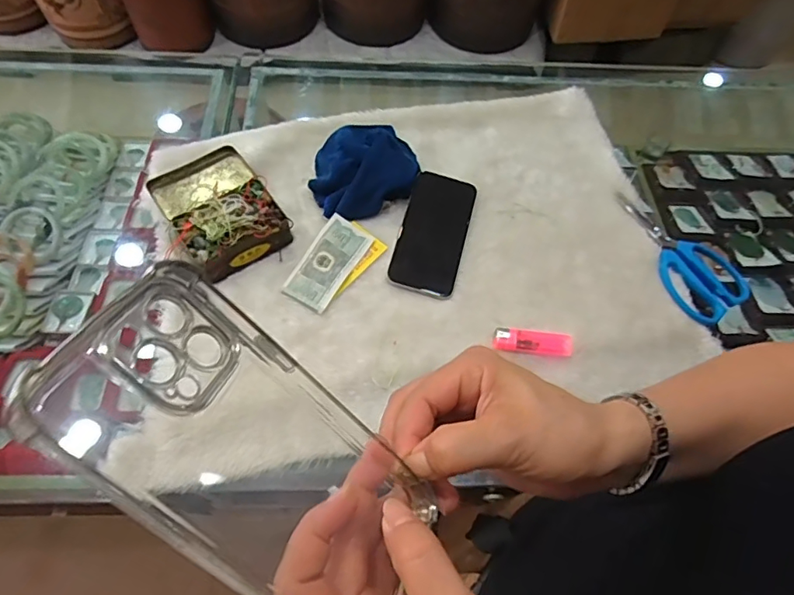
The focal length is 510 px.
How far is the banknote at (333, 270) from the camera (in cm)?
56.1
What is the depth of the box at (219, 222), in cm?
57.1
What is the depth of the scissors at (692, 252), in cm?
60.2
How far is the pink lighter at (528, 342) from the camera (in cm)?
53.5
